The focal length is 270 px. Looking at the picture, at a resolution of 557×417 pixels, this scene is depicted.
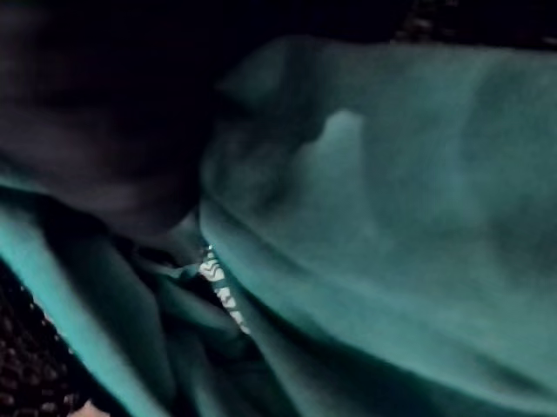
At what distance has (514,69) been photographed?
0.179 feet

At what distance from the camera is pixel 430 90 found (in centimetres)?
6.3

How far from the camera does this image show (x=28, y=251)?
79 millimetres

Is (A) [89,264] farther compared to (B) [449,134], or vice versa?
(A) [89,264]

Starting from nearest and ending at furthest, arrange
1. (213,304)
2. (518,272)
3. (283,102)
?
(518,272), (283,102), (213,304)

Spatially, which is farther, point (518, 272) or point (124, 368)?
point (124, 368)

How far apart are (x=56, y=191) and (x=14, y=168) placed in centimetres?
1.2

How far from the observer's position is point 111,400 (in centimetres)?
10.5

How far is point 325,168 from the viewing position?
0.071 m

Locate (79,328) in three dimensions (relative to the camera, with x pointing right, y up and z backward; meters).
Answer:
(-0.058, -0.032, -0.083)

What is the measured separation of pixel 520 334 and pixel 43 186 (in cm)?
11.5

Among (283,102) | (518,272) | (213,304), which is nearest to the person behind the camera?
(518,272)

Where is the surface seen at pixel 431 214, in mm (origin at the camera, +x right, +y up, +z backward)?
(35, 2, -61)

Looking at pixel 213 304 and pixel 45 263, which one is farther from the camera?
pixel 213 304

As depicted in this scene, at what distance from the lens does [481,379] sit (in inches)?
2.33

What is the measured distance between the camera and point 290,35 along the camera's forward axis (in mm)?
78

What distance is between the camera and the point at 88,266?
8.4 centimetres

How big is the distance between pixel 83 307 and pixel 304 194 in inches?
2.87

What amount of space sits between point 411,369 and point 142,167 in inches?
3.35

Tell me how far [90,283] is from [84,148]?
0.043m

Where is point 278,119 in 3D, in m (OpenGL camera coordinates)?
(0.002, 0.031, -0.079)

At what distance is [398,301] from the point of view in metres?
0.063

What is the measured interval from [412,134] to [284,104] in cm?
3.5
